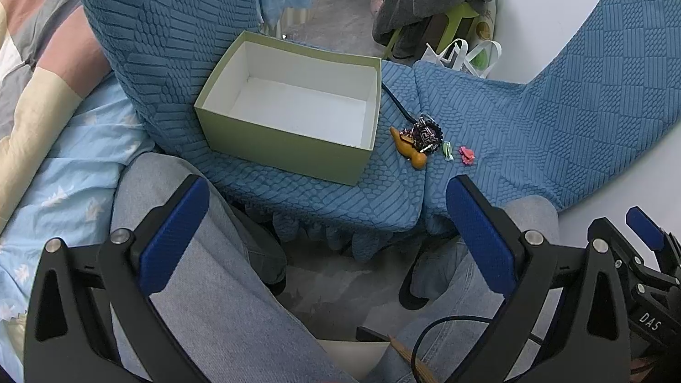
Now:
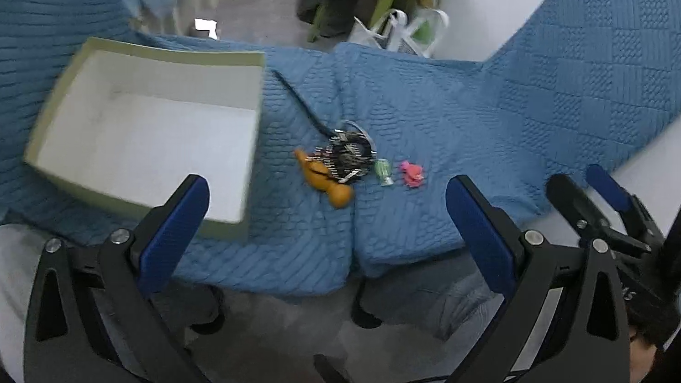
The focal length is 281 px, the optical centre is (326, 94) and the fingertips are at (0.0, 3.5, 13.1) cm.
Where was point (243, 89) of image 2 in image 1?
[358, 84]
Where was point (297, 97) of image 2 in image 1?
[390, 94]
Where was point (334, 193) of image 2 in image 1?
[415, 158]
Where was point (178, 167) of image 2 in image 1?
[306, 129]
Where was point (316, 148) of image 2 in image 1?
[404, 128]
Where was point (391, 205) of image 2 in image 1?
[451, 174]
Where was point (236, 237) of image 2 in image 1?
[348, 179]
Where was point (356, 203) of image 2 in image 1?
[428, 168]
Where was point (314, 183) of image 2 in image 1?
[402, 150]
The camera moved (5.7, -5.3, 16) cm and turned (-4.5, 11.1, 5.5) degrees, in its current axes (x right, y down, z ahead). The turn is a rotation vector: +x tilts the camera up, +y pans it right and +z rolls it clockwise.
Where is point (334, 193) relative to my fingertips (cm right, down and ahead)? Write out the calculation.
Same point in image 1: (415, 158)
Lens distortion: small
Without the rotation = (415, 158) rotated by (4.5, -11.1, -5.5) degrees = (361, 127)
Disparity in y = 127 - 193 = -66 px
Pixels from centre = 127 - 94 = 33 px
Depth = (focal length · move down - pixels from centre · move ahead) / disparity = (281 · (-5.3) - 33 · 16) / (-66) = (-1489.3 - 528) / (-66) = -2017.3 / (-66) = 30.6 cm
Right of the camera ≈ 0.9 cm
Down from the camera ≈ 11.2 cm
Offset = (right, down, depth) - fingertips = (0.9, 11.2, 30.6) - (0.0, 3.5, 13.1) = (0.9, 7.7, 17.5) cm
If I closed now, would that point be between the fingertips? no
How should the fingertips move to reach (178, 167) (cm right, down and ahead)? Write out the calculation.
Same point in image 1: (306, 129)
Lens distortion: too large to triangulate
Estimated depth ≈ 29.6 cm
Right of the camera ≈ -17.8 cm
Down from the camera ≈ 8.8 cm
Offset = (right, down, depth) - fingertips = (-17.8, 8.8, 29.6) - (0.0, 3.5, 13.1) = (-17.8, 5.3, 16.5) cm
If I closed now, would that point be between the fingertips? no
